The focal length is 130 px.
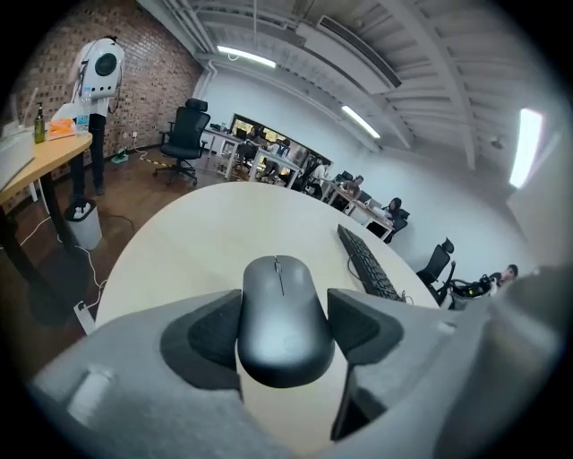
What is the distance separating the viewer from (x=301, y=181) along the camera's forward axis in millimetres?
2571

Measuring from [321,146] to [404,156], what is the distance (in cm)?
247.2

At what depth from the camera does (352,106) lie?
2.73 meters

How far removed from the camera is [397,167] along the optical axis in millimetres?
2840

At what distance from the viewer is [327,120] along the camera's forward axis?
347.4cm

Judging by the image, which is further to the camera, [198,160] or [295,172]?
[198,160]

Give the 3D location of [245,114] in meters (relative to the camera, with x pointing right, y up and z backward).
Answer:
(-1.133, 3.182, -3.129)

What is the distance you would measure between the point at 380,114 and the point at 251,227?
362.6 centimetres

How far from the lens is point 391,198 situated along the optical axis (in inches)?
115.09

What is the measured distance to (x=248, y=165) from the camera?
12.007 ft

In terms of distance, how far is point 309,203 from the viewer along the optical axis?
59.6cm

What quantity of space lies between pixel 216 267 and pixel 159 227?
4.29 inches

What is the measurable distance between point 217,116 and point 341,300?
4.72 m

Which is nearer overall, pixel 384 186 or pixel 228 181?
pixel 228 181

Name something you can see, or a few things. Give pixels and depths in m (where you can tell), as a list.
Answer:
- keyboard (367,264): 0.286 m
- dark grey mouse (281,318)

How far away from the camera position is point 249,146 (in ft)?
9.91

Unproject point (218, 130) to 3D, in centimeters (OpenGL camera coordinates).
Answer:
(-144.0, 203.8, -235.8)

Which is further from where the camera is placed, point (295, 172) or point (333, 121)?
point (333, 121)
